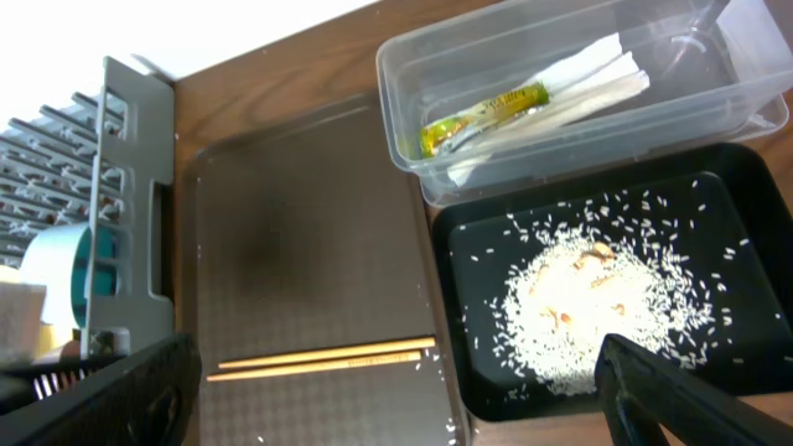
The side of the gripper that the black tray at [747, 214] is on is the right.
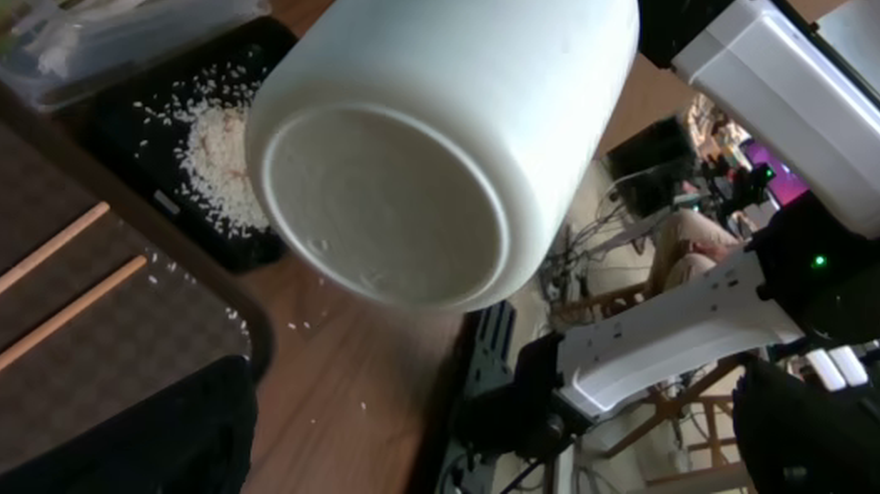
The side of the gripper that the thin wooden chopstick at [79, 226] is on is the left.
